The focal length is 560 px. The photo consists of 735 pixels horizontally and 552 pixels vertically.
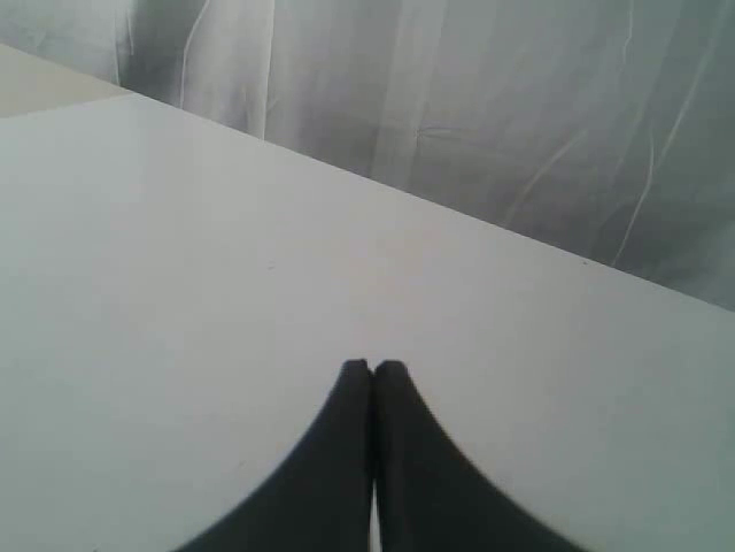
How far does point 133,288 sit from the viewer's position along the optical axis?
43.1 cm

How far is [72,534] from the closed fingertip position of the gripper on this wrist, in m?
0.216

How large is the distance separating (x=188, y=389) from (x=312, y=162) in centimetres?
47.8

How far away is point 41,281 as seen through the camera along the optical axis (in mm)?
411

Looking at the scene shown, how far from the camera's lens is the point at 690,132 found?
0.671 metres

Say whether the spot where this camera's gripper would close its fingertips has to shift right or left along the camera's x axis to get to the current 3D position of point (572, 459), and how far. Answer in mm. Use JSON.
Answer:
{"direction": "right", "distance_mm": 139}

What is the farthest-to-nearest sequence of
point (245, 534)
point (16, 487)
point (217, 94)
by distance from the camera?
point (217, 94)
point (16, 487)
point (245, 534)

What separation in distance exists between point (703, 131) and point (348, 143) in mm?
449

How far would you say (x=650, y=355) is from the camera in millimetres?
542

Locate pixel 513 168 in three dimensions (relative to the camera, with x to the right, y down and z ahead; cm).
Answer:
(19.8, -11.0, 75.6)

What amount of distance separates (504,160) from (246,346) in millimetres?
483

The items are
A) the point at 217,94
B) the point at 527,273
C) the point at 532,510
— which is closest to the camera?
the point at 532,510

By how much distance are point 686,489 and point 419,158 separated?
1.711 feet

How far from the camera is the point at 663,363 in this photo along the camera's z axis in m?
0.535

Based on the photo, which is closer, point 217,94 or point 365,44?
point 365,44

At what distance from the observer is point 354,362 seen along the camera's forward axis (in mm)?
410

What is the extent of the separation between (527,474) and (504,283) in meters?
0.261

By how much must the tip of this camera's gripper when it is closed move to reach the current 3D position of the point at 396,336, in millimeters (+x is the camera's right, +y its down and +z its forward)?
(24, 38, 341)

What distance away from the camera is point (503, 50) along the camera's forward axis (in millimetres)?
699

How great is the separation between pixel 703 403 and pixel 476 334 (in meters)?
0.203

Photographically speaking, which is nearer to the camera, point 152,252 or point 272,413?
point 272,413

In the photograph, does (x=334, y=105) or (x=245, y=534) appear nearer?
(x=245, y=534)

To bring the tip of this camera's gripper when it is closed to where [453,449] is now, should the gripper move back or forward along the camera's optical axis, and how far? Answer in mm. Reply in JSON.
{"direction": "back", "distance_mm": 38}

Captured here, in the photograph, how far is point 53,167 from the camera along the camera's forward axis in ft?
1.889

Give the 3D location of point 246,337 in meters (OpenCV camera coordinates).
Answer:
(-0.086, 0.063, 0.411)

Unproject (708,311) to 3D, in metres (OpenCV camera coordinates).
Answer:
(0.405, 0.071, 0.675)

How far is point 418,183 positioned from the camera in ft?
2.667
